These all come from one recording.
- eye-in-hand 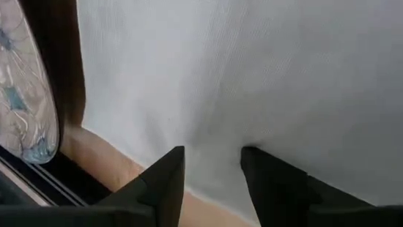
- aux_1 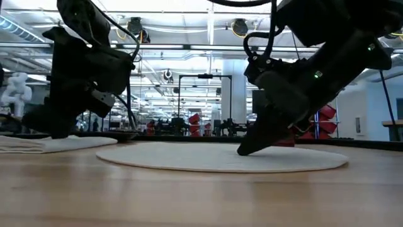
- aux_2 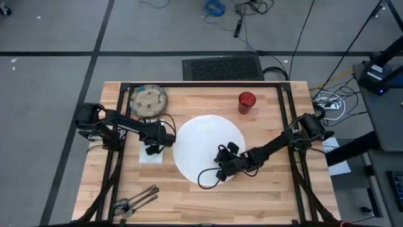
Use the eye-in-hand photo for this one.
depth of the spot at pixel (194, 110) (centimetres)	10.9
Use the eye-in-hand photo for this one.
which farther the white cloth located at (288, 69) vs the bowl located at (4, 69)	bowl
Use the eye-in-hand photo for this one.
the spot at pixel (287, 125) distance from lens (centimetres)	8.8
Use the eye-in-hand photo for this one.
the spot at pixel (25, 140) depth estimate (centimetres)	20.0
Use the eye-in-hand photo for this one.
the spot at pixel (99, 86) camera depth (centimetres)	13.5
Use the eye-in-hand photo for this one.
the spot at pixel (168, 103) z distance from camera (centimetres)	11.5
